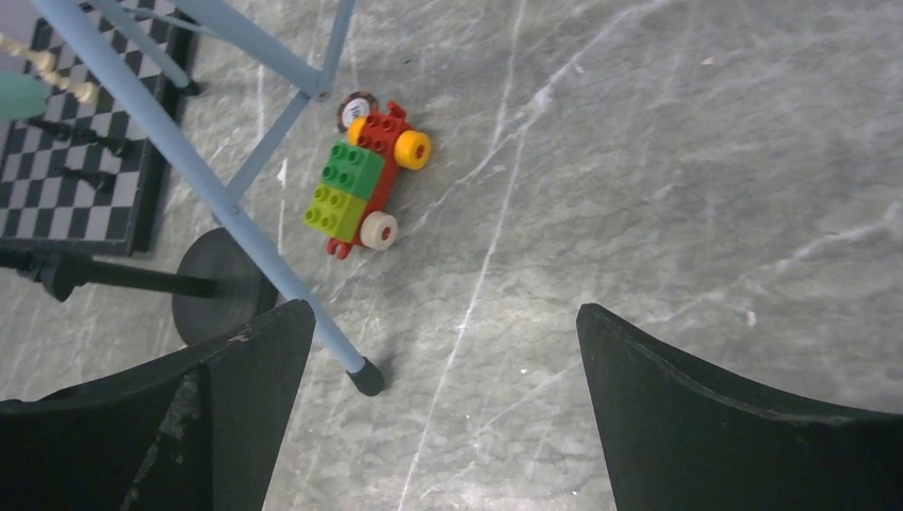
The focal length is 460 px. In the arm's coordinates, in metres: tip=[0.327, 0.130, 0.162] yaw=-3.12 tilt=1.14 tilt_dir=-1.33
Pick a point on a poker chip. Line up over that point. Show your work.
Poker chip: at (356, 103)
Spot straight below the gripper: (559, 332)
Error right in the image ≈ -0.157 m
Error up in the image ≈ 0.189 m
Image right, in the arm's axes = (cos(yaw), sin(yaw)) = (cos(-3.12), sin(-3.12)) = (-1.000, -0.022)
Image up, in the arm's axes = (-sin(yaw), cos(yaw)) = (0.022, -1.000)
Move = error right × image right + error up × image up = -0.157 × (-1.000, -0.022) + 0.189 × (0.022, -1.000) = (0.161, -0.186) m
Goal = tip + move = (0.327, 0.130) + (0.161, -0.186) = (0.488, -0.056) m
Length of the move = √(0.161² + (-0.186)²) = 0.246 m
Lined up before the move (within 0.02 m)? 0.246 ≥ 0.02, so no
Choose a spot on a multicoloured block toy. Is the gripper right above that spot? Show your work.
Multicoloured block toy: at (383, 148)
Spot straight below the gripper: (559, 332)
Error right in the image ≈ -0.109 m
Error up in the image ≈ 0.129 m
Image right, in the arm's axes = (cos(yaw), sin(yaw)) = (cos(-3.12), sin(-3.12)) = (-1.000, -0.022)
Image up, in the arm's axes = (-sin(yaw), cos(yaw)) = (0.022, -1.000)
Move = error right × image right + error up × image up = -0.109 × (-1.000, -0.022) + 0.129 × (0.022, -1.000) = (0.112, -0.127) m
Goal = tip + move = (0.327, 0.130) + (0.112, -0.127) = (0.439, 0.003) m
Length of the move = √(0.112² + (-0.127)²) = 0.169 m
Lined up (within 0.02 m)? 0.169 ≥ 0.02, so no
